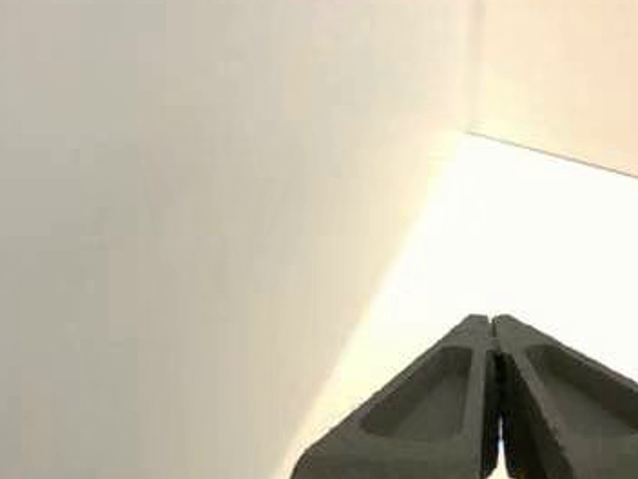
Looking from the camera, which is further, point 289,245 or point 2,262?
point 289,245

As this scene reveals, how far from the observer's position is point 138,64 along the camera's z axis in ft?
0.956

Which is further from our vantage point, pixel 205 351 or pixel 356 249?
pixel 356 249

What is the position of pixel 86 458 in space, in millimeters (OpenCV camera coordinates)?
(-92, 89, 339)

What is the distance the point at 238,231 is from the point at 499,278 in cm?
25.1

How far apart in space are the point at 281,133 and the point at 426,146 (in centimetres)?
22.4

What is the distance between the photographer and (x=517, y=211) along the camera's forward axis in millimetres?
612

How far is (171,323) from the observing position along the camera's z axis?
36.4 cm

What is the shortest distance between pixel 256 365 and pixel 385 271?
16.7 centimetres

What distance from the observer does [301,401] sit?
52.4 centimetres

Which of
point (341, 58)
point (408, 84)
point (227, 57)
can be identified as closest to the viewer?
point (227, 57)

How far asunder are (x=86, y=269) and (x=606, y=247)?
1.336ft

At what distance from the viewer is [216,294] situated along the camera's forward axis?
1.292 ft

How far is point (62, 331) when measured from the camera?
0.304 m

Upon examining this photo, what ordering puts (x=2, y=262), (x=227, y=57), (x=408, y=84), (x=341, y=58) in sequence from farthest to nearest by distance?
(x=408, y=84)
(x=341, y=58)
(x=227, y=57)
(x=2, y=262)

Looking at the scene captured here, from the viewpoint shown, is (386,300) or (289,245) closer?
(289,245)

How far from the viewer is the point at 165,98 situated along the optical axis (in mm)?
311

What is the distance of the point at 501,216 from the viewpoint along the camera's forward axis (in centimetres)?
61.1

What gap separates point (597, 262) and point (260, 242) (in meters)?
0.284

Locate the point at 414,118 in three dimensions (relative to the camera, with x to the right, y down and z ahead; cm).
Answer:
(6.9, -8.6, 55.4)

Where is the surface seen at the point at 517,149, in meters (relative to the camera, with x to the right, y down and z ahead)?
(0.171, -0.077, 0.657)

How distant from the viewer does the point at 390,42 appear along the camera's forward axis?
0.482 meters
